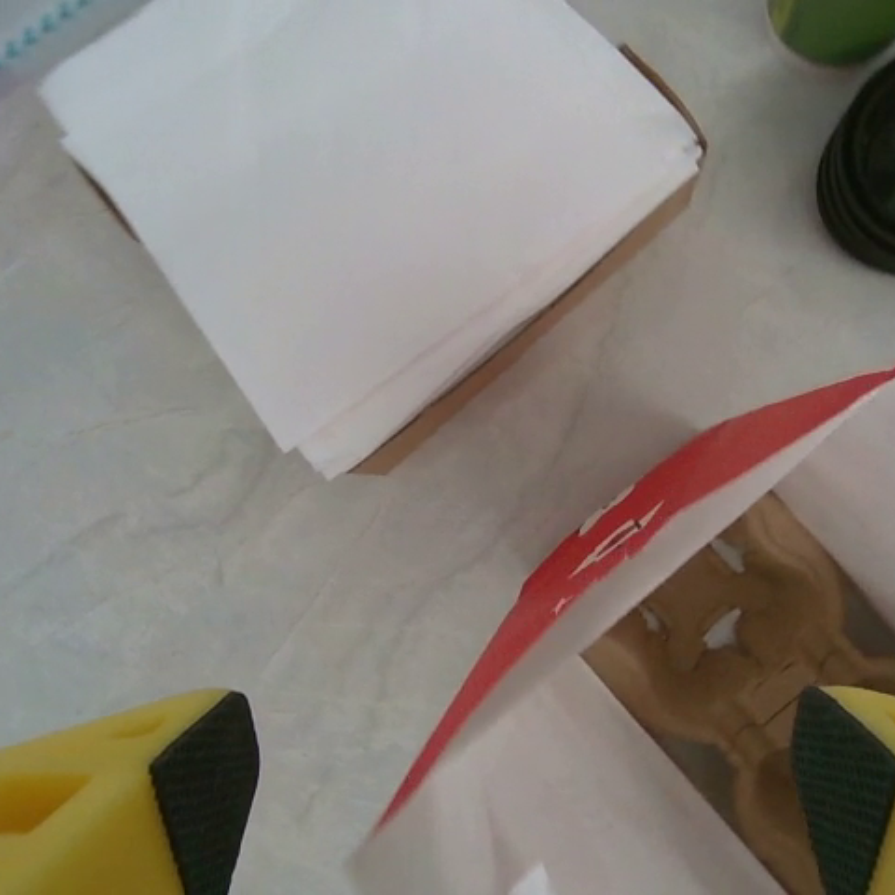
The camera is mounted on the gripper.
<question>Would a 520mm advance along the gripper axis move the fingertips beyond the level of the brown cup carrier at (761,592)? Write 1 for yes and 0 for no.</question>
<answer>1</answer>
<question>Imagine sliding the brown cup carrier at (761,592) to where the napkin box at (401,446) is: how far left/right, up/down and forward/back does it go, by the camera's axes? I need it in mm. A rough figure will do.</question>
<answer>left 168, then up 68, then back 9</answer>
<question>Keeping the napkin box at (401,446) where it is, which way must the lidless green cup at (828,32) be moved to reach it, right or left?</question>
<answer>left</answer>
